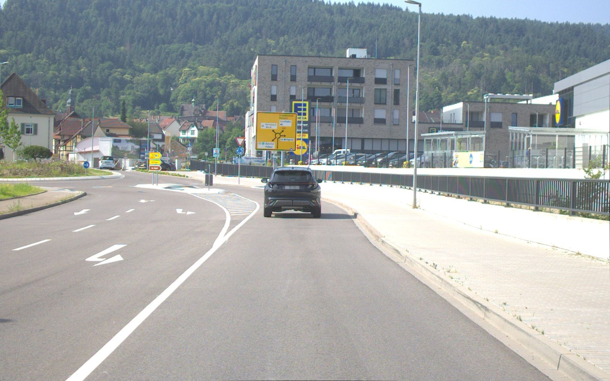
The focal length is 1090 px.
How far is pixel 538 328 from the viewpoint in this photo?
33.2 feet

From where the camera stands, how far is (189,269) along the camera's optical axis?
1704cm

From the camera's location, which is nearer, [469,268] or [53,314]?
[53,314]

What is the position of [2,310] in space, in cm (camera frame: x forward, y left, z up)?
(1185, 327, -135)

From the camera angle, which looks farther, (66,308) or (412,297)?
(412,297)

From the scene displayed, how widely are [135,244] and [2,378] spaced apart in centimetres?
1454

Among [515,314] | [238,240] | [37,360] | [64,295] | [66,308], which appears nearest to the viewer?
[37,360]

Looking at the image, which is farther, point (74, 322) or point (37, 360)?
point (74, 322)

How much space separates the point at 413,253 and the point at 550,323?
859cm

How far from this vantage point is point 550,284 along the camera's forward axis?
46.2ft

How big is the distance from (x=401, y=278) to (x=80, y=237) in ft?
35.8

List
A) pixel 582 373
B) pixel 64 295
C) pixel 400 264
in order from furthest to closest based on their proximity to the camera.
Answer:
pixel 400 264 → pixel 64 295 → pixel 582 373

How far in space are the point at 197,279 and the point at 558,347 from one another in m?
7.39

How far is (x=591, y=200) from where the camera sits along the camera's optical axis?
19.7 m

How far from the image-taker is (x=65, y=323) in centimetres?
1102

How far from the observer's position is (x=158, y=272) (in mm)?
16317

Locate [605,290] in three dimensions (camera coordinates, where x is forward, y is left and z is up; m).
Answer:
(13.41, -3.73, -1.28)

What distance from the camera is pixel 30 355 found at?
902cm

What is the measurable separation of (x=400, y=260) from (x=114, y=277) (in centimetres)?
549

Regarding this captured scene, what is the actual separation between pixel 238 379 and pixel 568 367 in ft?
8.35

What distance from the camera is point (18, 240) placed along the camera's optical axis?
23.5 m

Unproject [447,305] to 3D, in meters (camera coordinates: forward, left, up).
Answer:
(12.54, -1.67, -1.36)

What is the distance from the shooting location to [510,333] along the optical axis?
1050 centimetres
